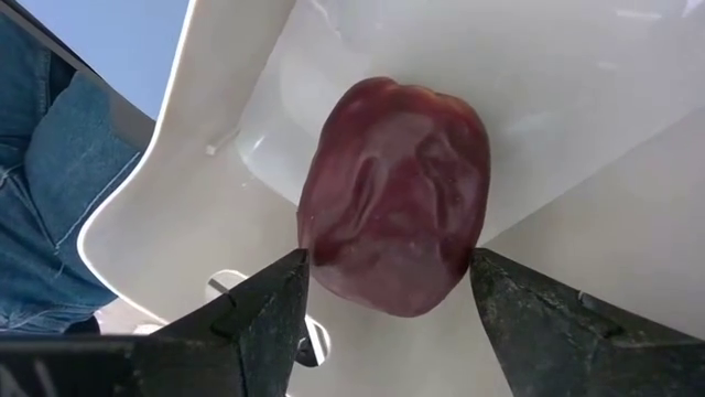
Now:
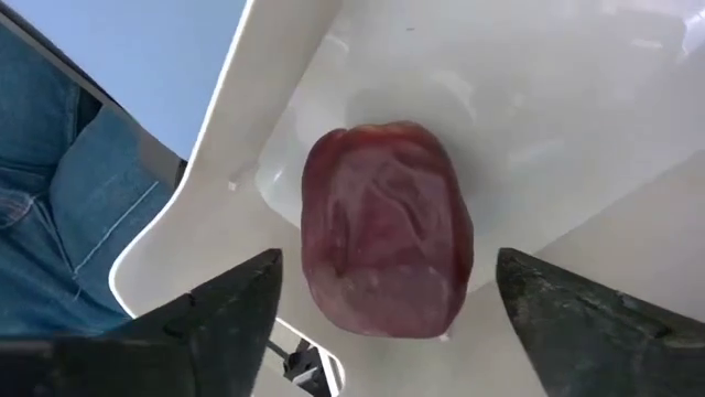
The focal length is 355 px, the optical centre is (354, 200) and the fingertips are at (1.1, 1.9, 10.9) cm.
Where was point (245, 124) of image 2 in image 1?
[220, 81]
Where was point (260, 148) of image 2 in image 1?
[241, 109]
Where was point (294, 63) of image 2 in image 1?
[274, 14]
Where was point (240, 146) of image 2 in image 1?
[218, 104]
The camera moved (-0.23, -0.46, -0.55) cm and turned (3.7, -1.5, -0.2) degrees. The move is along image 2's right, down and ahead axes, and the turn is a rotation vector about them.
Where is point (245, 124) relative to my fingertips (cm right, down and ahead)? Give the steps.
Match in image 1: (220, 81)
Lens distortion: small
Corrected for the turn = (220, 81) rotated by (-3.7, 1.5, 0.2) degrees = (233, 107)
Parallax in y = 107 - 124 = -17 px
Pixels from centre = 107 - 200 = -93 px
Depth = (focal length × move down - pixels from centre × move ahead) / parallax = (355 × (-0.46) - (-93) × (-0.55)) / (-17) = (-163.3 - 51.15) / (-17) = -214.45 / (-17) = 12.6 cm
Right of the camera = (x - centre x) × depth / focal length = (245 - 354) × 12.6 / 355 = -3.9 cm
Down from the camera = (y - centre y) × depth / focal length = (124 - 200) × 12.6 / 355 = -2.7 cm
Offset = (right, down, depth) - fingertips = (-3.9, -2.7, 12.6) - (1.1, 1.9, 10.9) = (-5.0, -4.6, 1.7) cm
Between the fingers? no
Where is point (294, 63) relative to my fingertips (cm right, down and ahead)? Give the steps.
Match in image 1: (274, 14)
Lens distortion: small
Corrected for the turn = (274, 14) rotated by (-3.7, 1.5, 0.2) degrees = (287, 43)
Parallax in y = 43 - 63 = -20 px
Pixels from centre = 43 - 200 = -157 px
Depth = (focal length × move down - pixels from centre × move ahead) / parallax = (355 × (-0.46) - (-157) × (-0.55)) / (-20) = (-163.3 - 86.35) / (-20) = -249.65 / (-20) = 12.5 cm
Right of the camera = (x - centre x) × depth / focal length = (294 - 354) × 12.5 / 355 = -2.1 cm
Down from the camera = (y - centre y) × depth / focal length = (63 - 200) × 12.5 / 355 = -4.8 cm
Offset = (right, down, depth) - fingertips = (-2.1, -4.8, 12.5) - (1.1, 1.9, 10.9) = (-3.2, -6.7, 1.6) cm
Between the fingers? no
